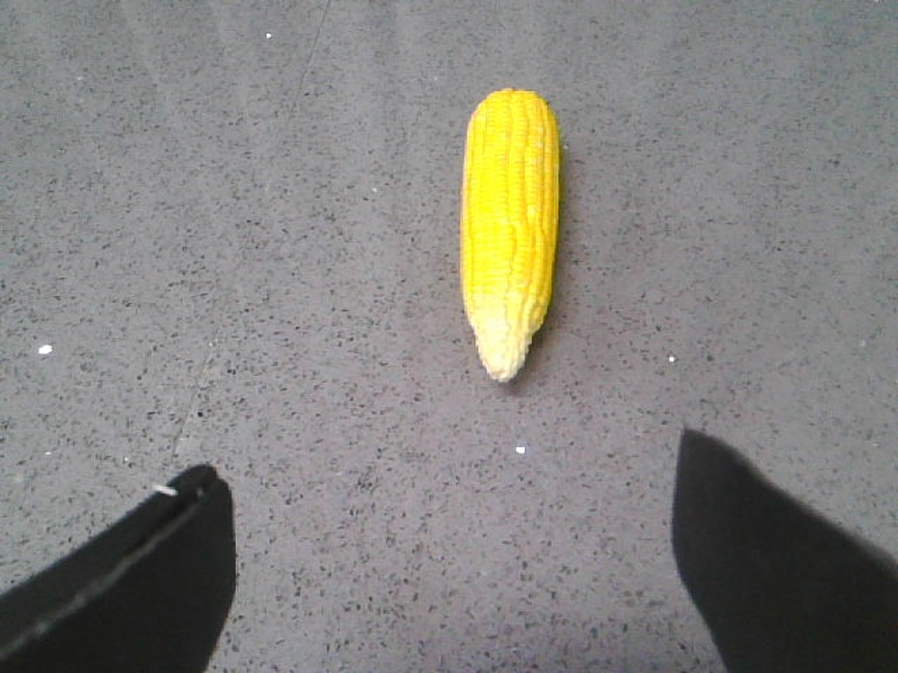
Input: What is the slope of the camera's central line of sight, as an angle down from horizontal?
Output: 53 deg
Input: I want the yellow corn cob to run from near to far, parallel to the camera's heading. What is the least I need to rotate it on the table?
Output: 5 deg
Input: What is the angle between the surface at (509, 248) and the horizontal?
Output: 8 deg
